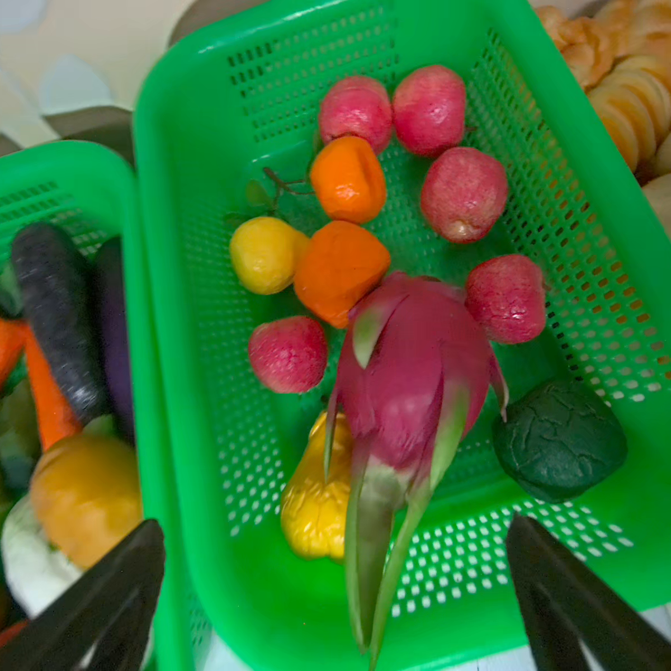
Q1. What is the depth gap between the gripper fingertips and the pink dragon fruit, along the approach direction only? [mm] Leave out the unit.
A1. 97

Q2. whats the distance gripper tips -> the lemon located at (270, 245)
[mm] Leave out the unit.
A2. 203

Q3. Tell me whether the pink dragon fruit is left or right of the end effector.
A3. right

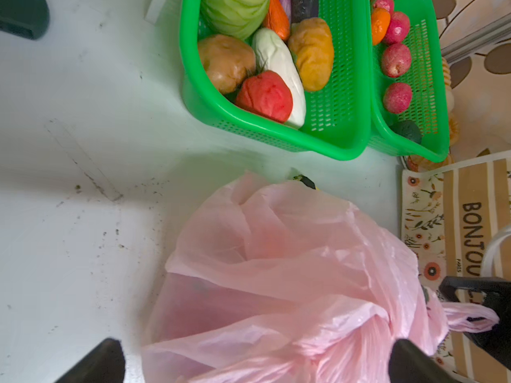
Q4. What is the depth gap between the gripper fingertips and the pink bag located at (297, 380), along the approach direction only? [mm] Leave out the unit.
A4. 24

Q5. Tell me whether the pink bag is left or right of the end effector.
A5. right

